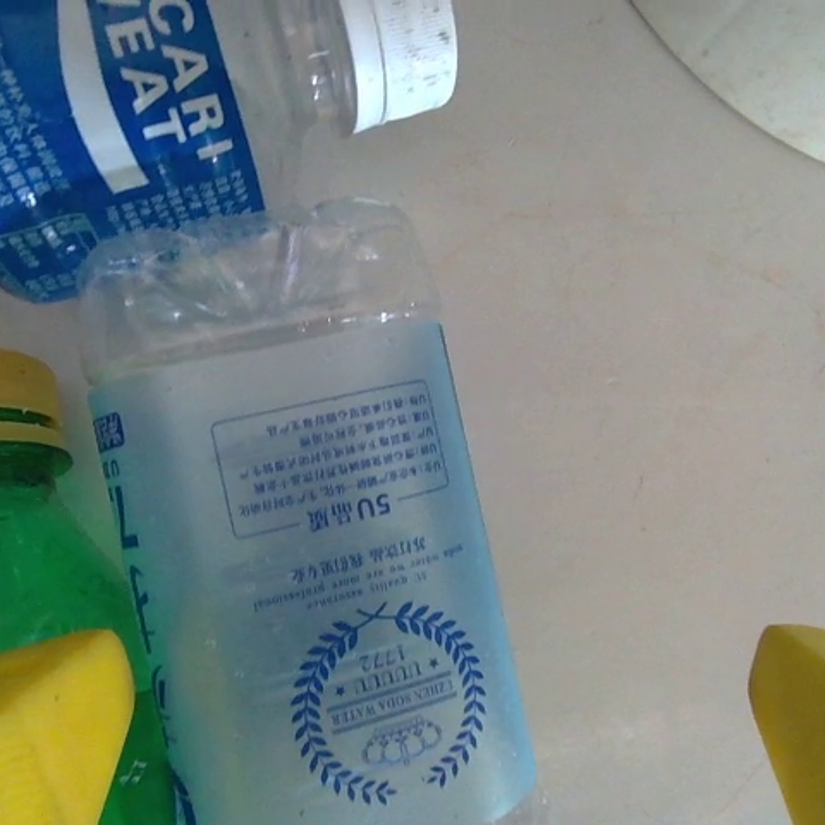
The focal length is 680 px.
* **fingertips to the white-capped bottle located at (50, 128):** 9 centimeters
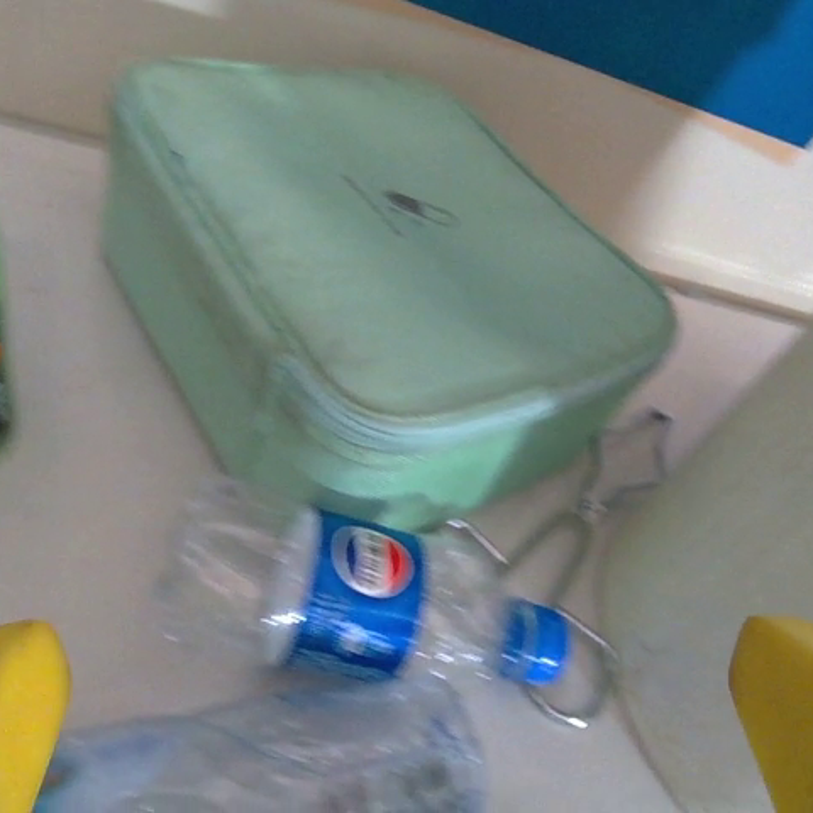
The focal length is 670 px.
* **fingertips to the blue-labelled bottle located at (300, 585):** 13 centimeters
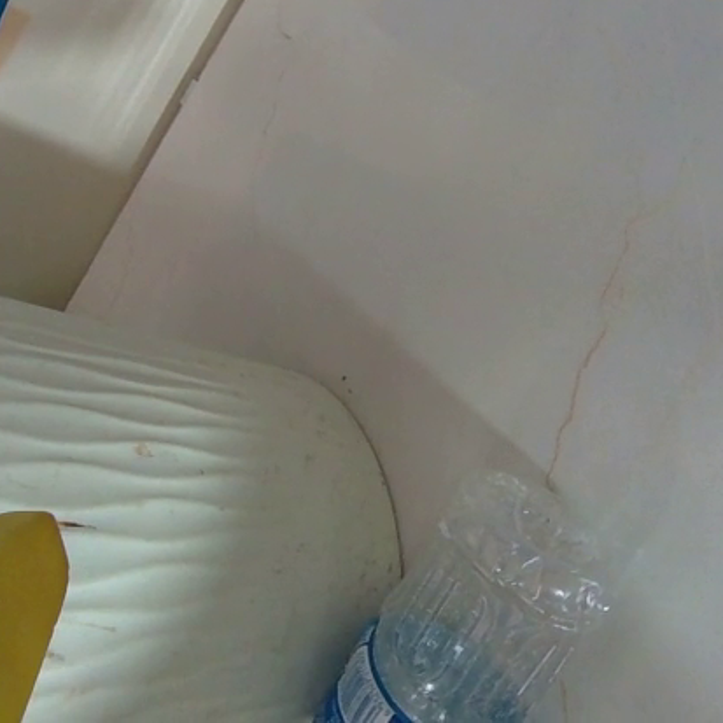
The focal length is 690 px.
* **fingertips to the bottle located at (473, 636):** 14 centimeters
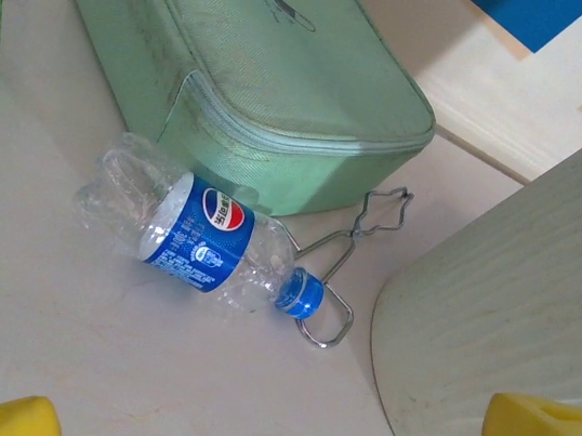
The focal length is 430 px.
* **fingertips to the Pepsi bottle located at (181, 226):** 14 centimeters
